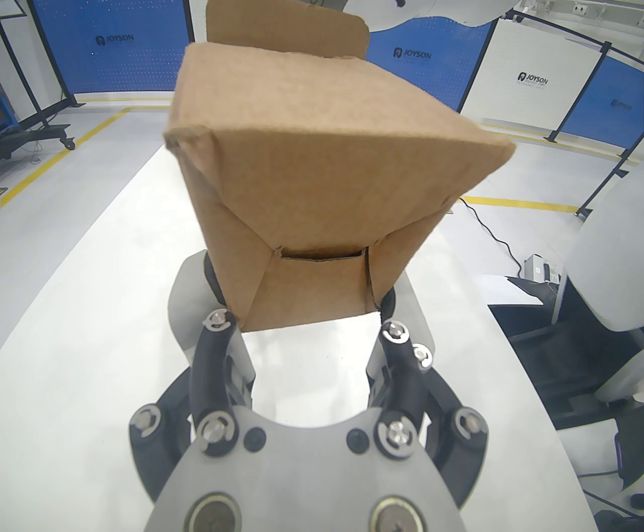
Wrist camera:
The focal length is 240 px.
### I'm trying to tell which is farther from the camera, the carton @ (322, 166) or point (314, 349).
point (314, 349)

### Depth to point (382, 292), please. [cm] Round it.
11 cm

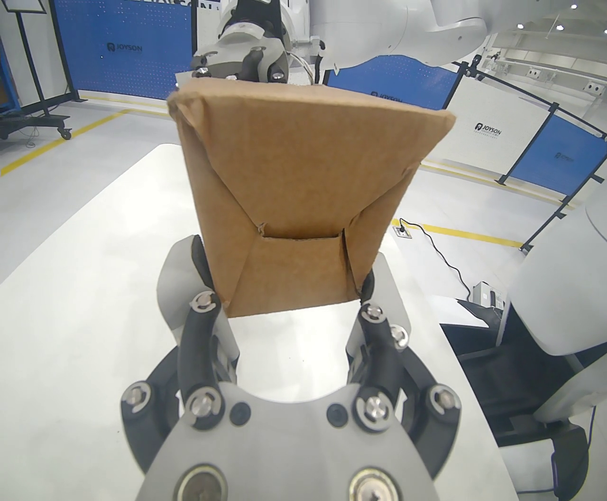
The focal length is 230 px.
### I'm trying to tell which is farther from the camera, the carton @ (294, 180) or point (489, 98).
point (489, 98)

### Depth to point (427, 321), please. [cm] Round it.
35 cm

